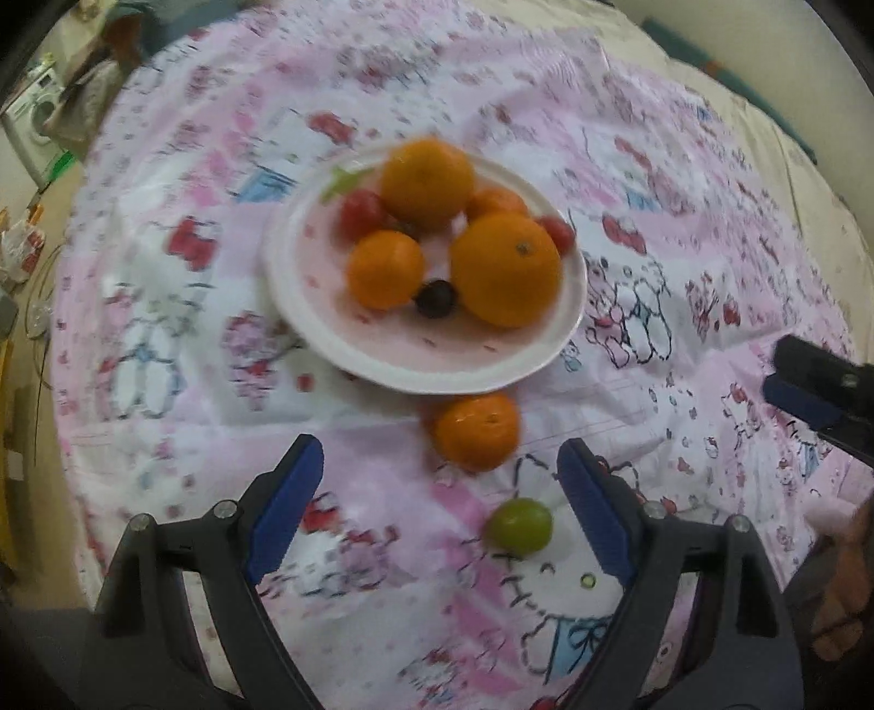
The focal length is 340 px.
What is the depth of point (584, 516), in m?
0.084
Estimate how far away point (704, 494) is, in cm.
16.2
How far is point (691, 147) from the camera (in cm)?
35.6
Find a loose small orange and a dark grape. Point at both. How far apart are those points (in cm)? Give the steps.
Loose small orange: pixel (477, 432), depth ≈ 14.9 cm
Dark grape: pixel (436, 299), depth ≈ 18.4 cm
Gap in the image plane ≈ 6.8 cm
Depth gap = 18.4 - 14.9 = 3.5 cm
Distance = sqrt(gap in the image plane^2 + depth gap^2) = sqrt(6.8^2 + 3.5^2) = 7.6 cm
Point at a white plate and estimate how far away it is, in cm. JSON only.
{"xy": [306, 306], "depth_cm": 16.4}
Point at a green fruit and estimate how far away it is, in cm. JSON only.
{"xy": [519, 527], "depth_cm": 14.1}
